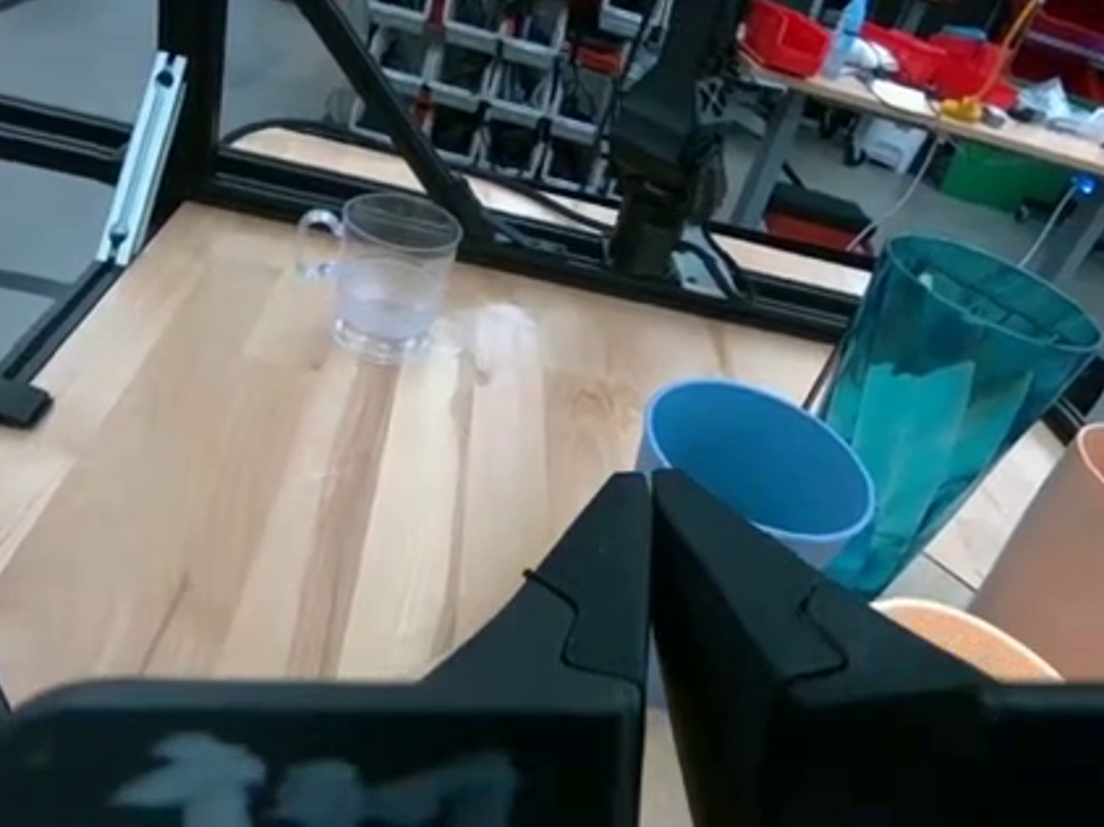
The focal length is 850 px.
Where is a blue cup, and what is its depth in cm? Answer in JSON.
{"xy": [762, 456], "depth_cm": 32.2}
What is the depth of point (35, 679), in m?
0.308
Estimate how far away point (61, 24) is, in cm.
314.3
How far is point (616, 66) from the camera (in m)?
2.248
